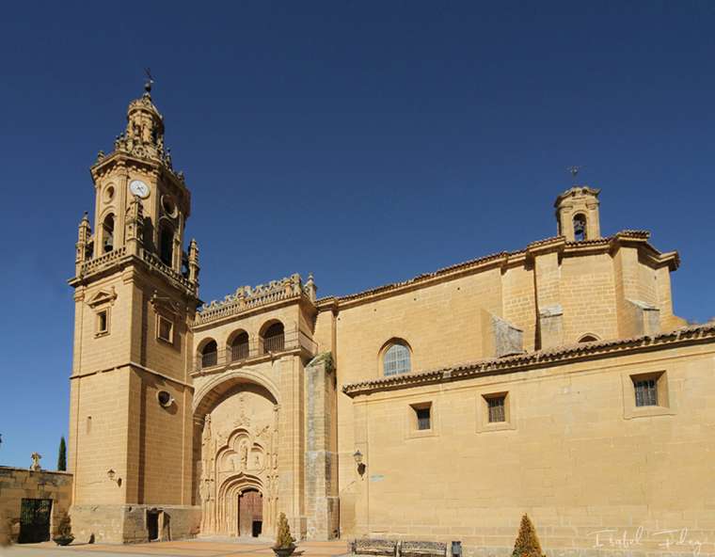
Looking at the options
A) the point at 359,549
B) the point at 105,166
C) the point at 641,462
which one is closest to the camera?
the point at 641,462

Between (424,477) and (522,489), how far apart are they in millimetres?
2419

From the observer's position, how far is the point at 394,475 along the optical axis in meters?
14.8

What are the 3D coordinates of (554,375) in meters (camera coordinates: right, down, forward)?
(4.34, 2.14, 13.20)

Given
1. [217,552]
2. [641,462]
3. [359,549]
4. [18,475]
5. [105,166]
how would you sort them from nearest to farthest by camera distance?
1. [641,462]
2. [359,549]
3. [217,552]
4. [18,475]
5. [105,166]

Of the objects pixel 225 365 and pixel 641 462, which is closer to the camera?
pixel 641 462

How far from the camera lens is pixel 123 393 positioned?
2270 centimetres

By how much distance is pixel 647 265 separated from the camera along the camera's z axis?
20.9 meters

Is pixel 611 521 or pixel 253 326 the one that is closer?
pixel 611 521

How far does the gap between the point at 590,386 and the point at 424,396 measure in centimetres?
401

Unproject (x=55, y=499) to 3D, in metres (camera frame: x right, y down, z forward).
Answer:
(-11.38, 8.30, 22.56)

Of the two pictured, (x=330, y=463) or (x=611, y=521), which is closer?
(x=611, y=521)

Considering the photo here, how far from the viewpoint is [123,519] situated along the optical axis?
69.1ft

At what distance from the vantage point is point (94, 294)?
83.4 ft

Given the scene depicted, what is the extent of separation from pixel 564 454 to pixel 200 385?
57.8 feet

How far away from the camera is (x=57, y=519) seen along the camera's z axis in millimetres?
22422

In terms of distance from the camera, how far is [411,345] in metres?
23.0

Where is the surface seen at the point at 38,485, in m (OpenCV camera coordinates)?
(-11.78, 7.62, 22.12)

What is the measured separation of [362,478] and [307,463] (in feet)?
23.5

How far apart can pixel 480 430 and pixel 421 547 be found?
290cm

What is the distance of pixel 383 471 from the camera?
49.2 feet

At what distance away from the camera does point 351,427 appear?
894 inches

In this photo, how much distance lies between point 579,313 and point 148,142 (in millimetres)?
20967
